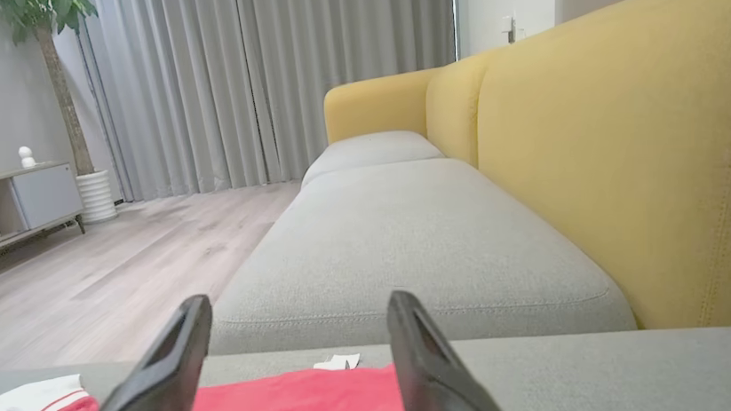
[request] Guess how far pixel 313,312 is from the lens.
A. 0.22 m B. 0.35 m C. 0.14 m D. 0.55 m
[reply] D
[request] Work out which of pixel 713,231 and pixel 305,54 is closer to the camera.
A. pixel 713,231 B. pixel 305,54
[reply] A
[request] Is it the case that pixel 27,56 is closer to the camera than pixel 210,231?
A. Yes B. No
[reply] B
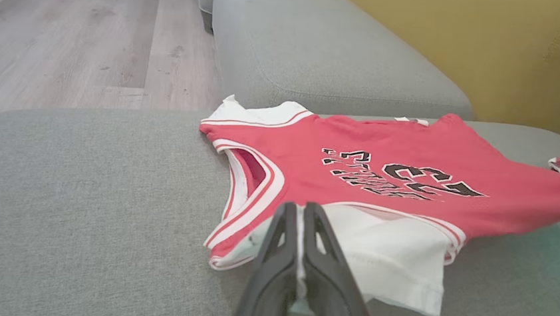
[request] Guess how far pixel 47,80 is from the lens.
A. 1.15 m B. 0.58 m C. 0.29 m D. 2.27 m
[reply] A
[request] Work out which of pixel 58,263 and the yellow backrest near 491,25 is closer to the camera.
A. pixel 58,263 B. the yellow backrest near 491,25
[reply] A
[request] Is it the case that pixel 74,206 is closer to the camera than pixel 78,49?
A. Yes B. No
[reply] A
